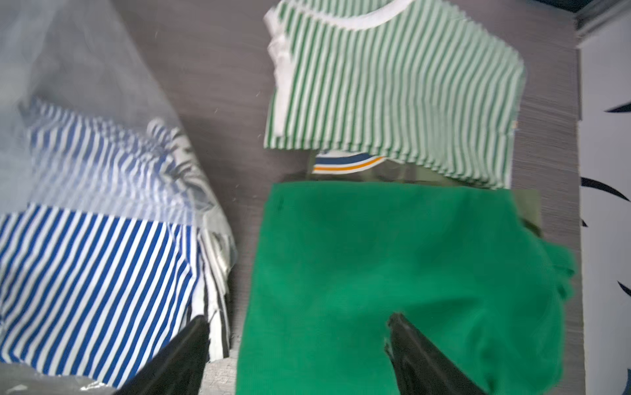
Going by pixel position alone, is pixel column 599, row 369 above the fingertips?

No.

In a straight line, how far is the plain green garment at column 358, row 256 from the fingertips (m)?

0.100 m.

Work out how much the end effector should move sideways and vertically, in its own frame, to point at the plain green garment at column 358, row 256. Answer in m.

0.040 m to the right / 0.037 m down.

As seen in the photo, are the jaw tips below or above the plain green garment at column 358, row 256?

Below.

